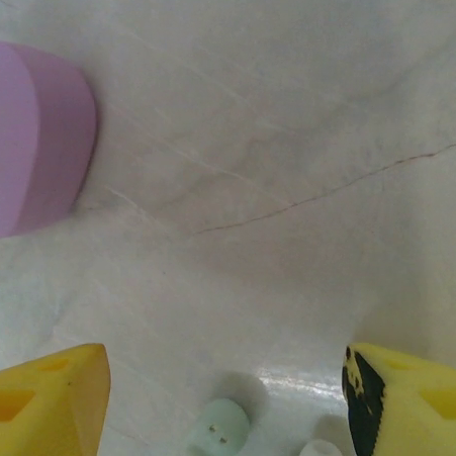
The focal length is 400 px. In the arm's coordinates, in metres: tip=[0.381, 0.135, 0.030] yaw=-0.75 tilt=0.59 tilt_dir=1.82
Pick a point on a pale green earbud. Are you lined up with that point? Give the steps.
Pale green earbud: pixel (218, 426)
Where the gripper would land: (256, 335)
Offset right in the image ≈ -0.007 m
Offset up in the image ≈ -0.025 m
Image right, in the arm's axes = (cos(yaw), sin(yaw)) = (cos(-0.75), sin(-0.75)) = (0.732, -0.682)
Image up, in the arm's axes = (-sin(yaw), cos(yaw)) = (0.682, 0.732)
Move = offset right × image right + offset up × image up = -0.007 × (0.732, -0.682) + (-0.025) × (0.682, 0.732) = (-0.022, -0.014) m
New position = tip + move = (0.381, 0.135) + (-0.022, -0.014) = (0.359, 0.121) m
Length of the move = √((-0.022)² + (-0.014)²) = 0.026 m
Lined up (within 0.02 m)? 0.026 ≥ 0.02, so no
